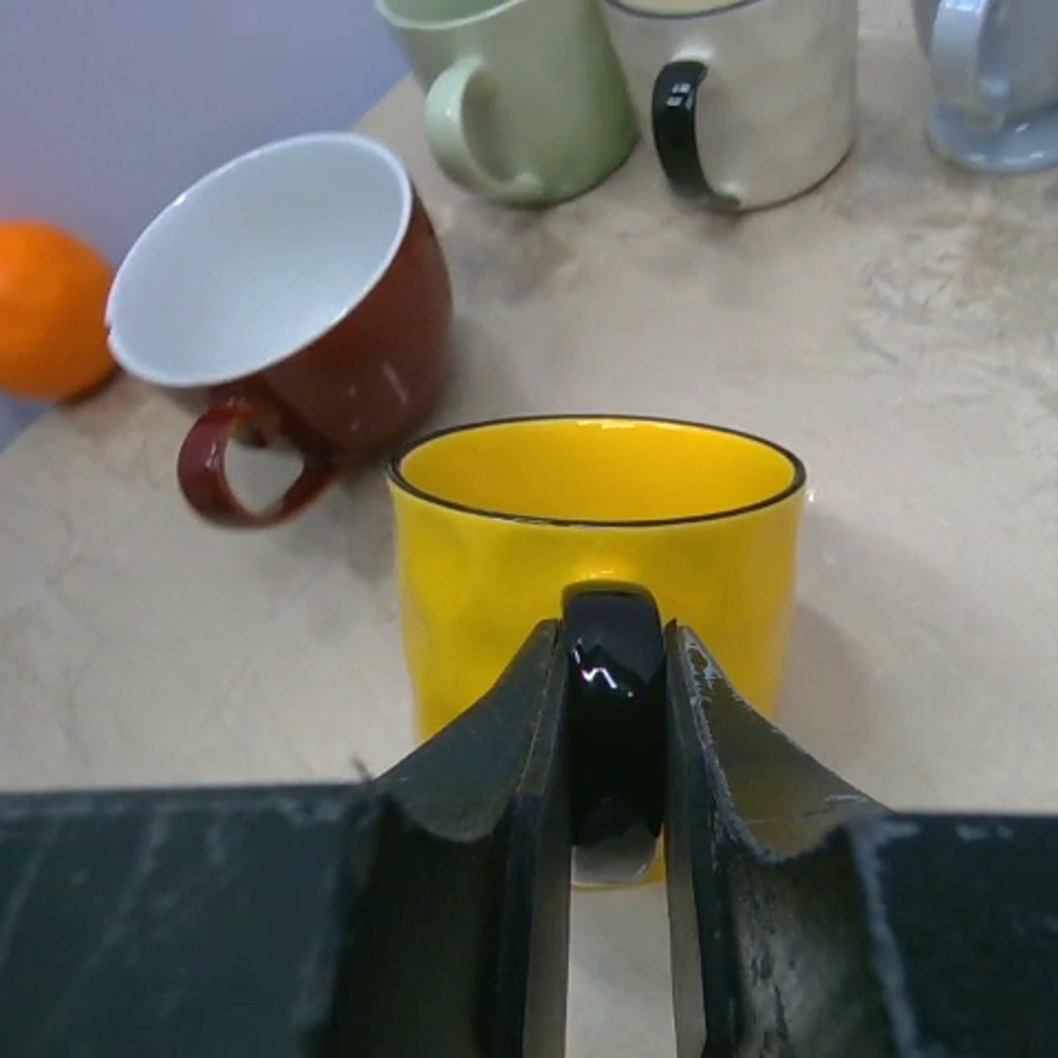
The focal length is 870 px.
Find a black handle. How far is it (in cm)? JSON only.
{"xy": [677, 87], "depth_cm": 27.1}
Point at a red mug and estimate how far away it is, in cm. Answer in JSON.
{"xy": [285, 287], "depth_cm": 32.8}
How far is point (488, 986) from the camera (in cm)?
6.2
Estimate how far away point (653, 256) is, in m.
0.347
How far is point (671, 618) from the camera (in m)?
0.155
